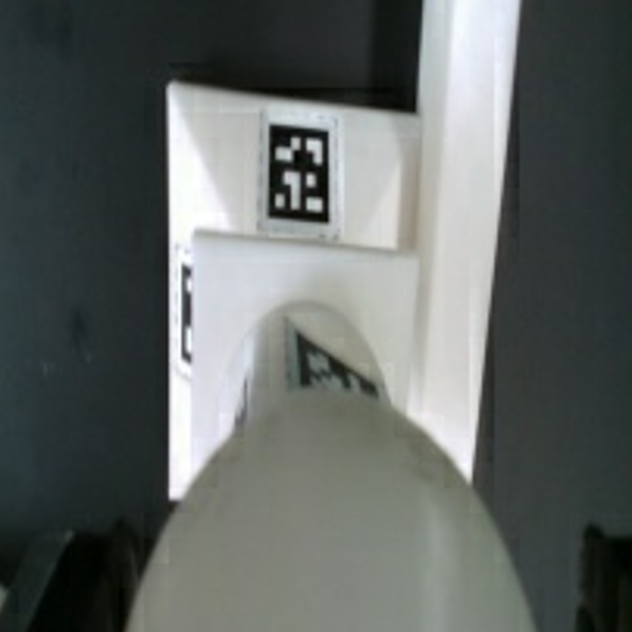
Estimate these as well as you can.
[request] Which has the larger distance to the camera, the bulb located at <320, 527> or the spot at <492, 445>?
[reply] The spot at <492, 445> sits farther back.
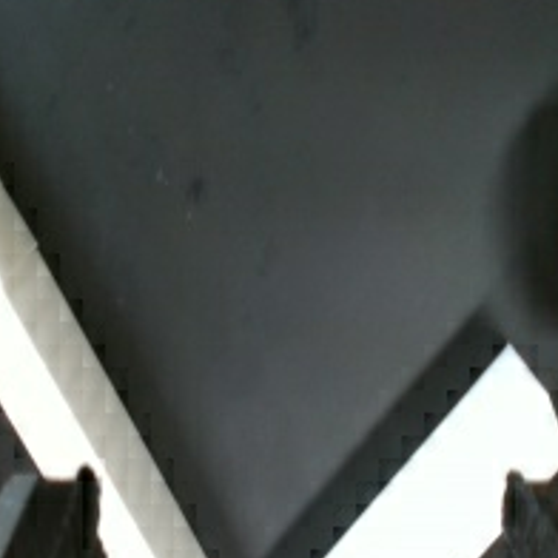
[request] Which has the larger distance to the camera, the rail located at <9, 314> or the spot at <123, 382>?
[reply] The spot at <123, 382> sits farther back.
